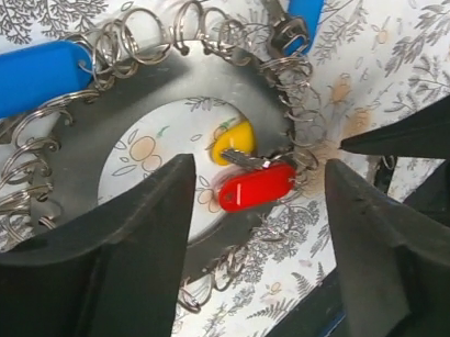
Input: In 'the blue tag at [6, 85] is ___ the camera than the yellow tag at [238, 137]', which phrase, closer to or farther from, would make the sentence right?
Output: Closer to.
Input: Suppose a light puff of air blows the blue tag at [6, 85] slightly toward the camera's right. Do the blue tag at [6, 85] and the red-tagged key at [252, 189] end up further apart or closer together?
Output: Closer together.
Input: If the box drawn around the red-tagged key at [252, 189] is expanded until it covers the blue tag at [6, 85] too, which vertical edge of the box stays where it was, the left or right one?
Output: Right.
Input: If the camera fired its flash, would the blue tag at [6, 85] catch less of that light than the yellow tag at [238, 137]?
Output: No.
Input: Zoomed in at the top of this image and scrolling down, which of the yellow tag at [238, 137] or the red-tagged key at [252, 189] comes into view first?
Output: The yellow tag.
